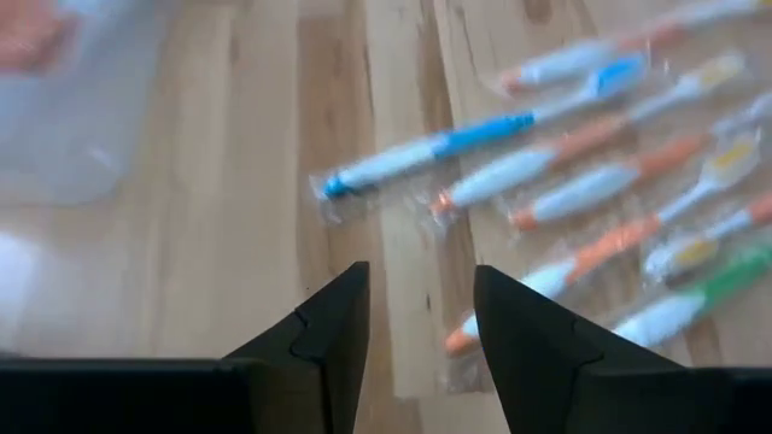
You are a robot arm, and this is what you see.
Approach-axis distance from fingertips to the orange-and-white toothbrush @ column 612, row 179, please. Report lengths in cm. 10.1 centimeters
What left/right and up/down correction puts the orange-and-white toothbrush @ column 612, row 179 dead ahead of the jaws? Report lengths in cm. right: 10.6 centimeters, then up: 0.7 centimeters
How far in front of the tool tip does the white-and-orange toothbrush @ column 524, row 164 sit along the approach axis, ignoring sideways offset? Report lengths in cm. 10.6 centimeters
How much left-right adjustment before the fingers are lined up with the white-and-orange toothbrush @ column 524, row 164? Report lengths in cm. right: 6.0 centimeters
